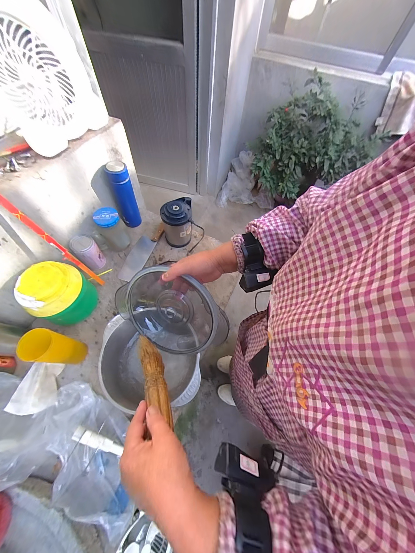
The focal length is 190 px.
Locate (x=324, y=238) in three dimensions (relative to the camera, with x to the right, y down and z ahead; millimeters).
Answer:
(128, -41, 209)

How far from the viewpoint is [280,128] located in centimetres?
115.5

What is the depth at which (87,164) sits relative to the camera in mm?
544

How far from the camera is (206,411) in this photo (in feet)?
3.427

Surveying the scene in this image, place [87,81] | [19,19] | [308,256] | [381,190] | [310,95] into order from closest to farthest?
[381,190] → [308,256] → [19,19] → [87,81] → [310,95]

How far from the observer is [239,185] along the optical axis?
1890mm

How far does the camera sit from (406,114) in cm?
109.8

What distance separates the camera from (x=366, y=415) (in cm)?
14.1

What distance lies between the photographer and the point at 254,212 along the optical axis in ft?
5.883

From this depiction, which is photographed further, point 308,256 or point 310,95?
point 310,95

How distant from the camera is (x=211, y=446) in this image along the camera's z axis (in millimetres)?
978

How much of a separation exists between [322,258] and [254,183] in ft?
6.350

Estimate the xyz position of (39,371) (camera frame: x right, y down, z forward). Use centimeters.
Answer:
(-41.7, 23.5, 47.4)

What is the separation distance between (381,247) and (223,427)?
120.5cm

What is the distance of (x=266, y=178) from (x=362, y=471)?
1449 millimetres

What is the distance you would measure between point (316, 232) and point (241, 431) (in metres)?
1.179

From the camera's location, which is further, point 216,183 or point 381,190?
point 216,183

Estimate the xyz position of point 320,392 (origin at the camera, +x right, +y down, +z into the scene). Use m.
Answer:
(0.105, 0.108, 0.177)

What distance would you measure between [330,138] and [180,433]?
1789 mm

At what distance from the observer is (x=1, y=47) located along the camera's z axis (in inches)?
15.21

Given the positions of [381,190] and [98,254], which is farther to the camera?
[98,254]

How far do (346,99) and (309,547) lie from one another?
159.4cm

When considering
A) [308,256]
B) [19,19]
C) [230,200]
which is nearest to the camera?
[308,256]
